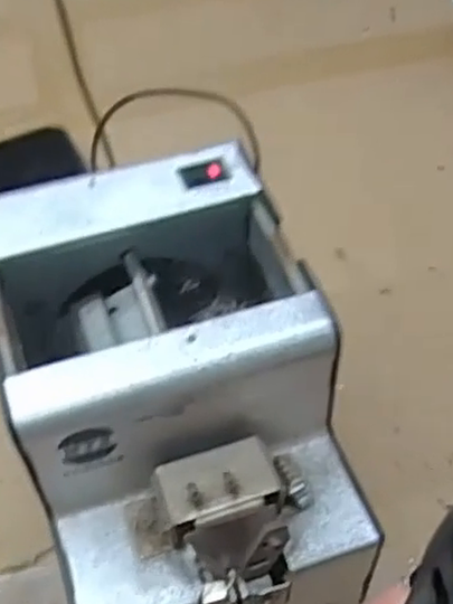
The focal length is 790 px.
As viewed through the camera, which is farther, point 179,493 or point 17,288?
point 17,288

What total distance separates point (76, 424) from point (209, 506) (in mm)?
59

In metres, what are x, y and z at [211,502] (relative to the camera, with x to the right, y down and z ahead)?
(-0.006, 0.076, 0.292)

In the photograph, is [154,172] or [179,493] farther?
[154,172]

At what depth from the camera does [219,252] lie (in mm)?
359

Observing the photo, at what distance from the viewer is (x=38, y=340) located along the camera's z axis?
1.138ft

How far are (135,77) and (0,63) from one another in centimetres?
10.8

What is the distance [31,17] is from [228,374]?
0.513 metres

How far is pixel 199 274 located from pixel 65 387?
11.6 centimetres

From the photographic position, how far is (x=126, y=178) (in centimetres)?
34.9

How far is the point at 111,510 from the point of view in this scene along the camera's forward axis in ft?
1.027

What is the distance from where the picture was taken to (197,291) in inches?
14.81

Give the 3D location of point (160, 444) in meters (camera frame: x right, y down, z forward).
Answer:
(-0.026, 0.056, 0.306)

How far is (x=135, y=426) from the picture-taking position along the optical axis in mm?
290

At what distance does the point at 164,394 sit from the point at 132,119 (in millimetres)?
365

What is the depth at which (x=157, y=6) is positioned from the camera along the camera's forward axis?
0.709 metres

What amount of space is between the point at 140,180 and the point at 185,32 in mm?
387

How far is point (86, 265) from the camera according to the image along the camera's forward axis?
1.117 ft

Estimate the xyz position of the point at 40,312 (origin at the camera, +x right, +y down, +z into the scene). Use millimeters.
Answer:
(-81, 5, 344)

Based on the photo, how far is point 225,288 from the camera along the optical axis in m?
0.388
